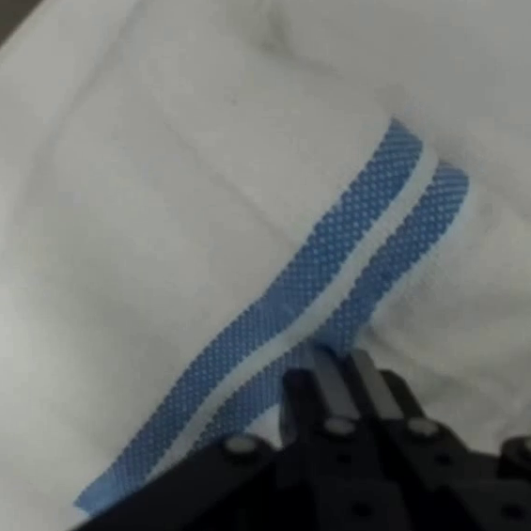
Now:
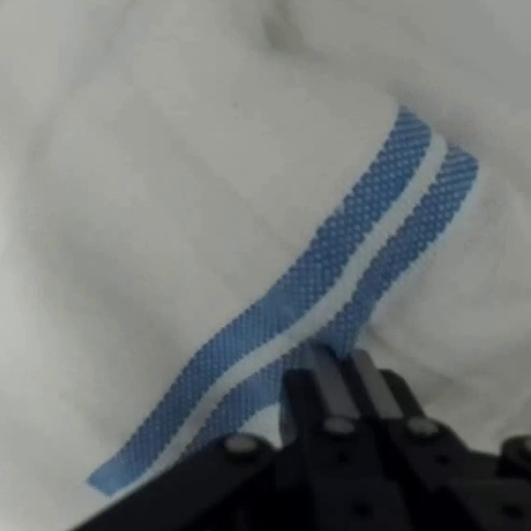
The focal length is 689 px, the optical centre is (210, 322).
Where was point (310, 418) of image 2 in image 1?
on the gripper
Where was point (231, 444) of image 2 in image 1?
on the gripper
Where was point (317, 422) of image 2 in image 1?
on the gripper
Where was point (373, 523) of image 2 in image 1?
on the gripper
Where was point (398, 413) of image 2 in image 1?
on the gripper
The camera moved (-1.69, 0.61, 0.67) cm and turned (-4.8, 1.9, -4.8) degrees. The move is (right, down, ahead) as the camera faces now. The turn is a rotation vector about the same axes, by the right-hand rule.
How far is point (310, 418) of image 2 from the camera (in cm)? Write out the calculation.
In image 1: it moves with the camera, so can't triangulate
Estimated depth ~ 14.3 cm
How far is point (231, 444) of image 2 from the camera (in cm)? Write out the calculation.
In image 1: it moves with the camera, so can't triangulate
Estimated depth ~ 12.0 cm
